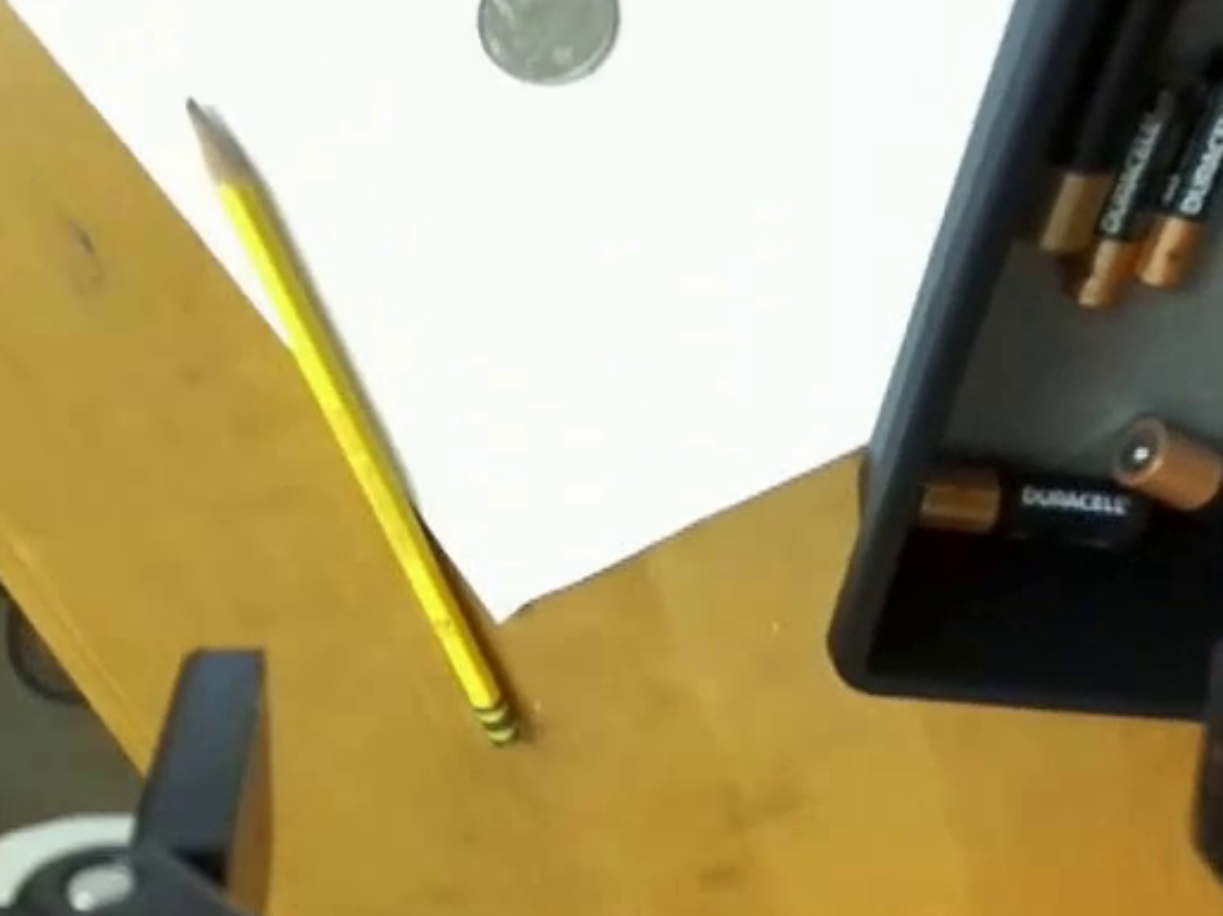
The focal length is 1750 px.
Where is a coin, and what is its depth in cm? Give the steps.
Pixel: (550, 22)
Edge pixels: (477, 19), (619, 19)
Size in the image = 619 − 477 = 142 px
True size ≈ 2.5 cm
Depth = focal length × true size / size in the image = 1750 × 2.5 / 142 = 30.8 cm
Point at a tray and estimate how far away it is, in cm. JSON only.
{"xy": [1029, 626], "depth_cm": 34.8}
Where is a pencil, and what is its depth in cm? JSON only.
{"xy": [365, 431], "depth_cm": 35.7}
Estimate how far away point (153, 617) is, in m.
0.394
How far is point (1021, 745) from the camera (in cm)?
42.6
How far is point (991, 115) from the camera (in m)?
0.296
